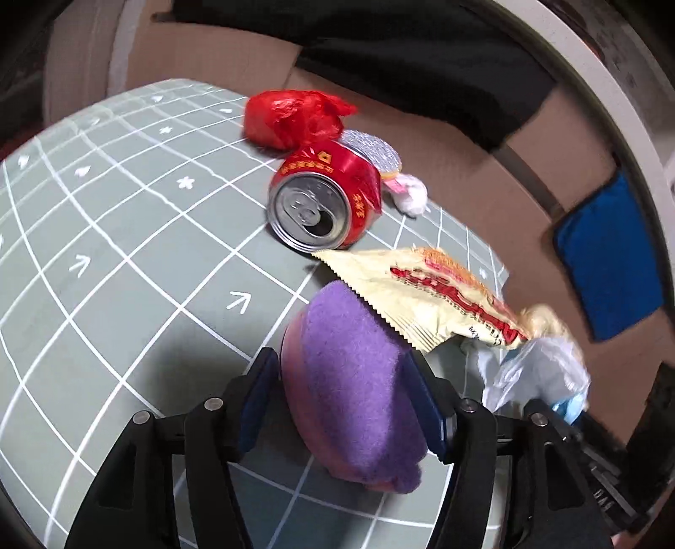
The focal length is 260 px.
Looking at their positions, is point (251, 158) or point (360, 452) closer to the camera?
point (360, 452)

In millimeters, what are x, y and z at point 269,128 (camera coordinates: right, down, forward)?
(-58, -133, 185)

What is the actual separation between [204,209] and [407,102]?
267 mm

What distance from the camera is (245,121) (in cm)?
19.8

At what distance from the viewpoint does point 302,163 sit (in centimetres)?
14.4

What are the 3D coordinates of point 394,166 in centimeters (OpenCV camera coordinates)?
(6.2, -13.0, 25.9)

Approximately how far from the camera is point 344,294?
127 mm

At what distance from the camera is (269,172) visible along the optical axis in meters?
0.207

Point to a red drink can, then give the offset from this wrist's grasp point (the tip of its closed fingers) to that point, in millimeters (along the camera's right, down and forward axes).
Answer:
(325, 198), offset (-7, -85, 12)

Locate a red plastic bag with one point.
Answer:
(291,118)

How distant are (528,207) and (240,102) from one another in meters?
0.430

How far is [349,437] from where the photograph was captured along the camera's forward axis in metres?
0.092

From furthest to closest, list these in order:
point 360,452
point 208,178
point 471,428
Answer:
point 208,178 → point 360,452 → point 471,428

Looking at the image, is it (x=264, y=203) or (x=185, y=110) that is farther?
(x=185, y=110)

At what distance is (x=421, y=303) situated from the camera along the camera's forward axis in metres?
0.131

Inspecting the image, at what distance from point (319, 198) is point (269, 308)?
6.9cm

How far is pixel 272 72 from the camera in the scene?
10.98 inches

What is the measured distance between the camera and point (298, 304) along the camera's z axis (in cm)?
14.9

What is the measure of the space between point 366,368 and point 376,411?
19mm

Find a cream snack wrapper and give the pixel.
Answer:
(430, 291)
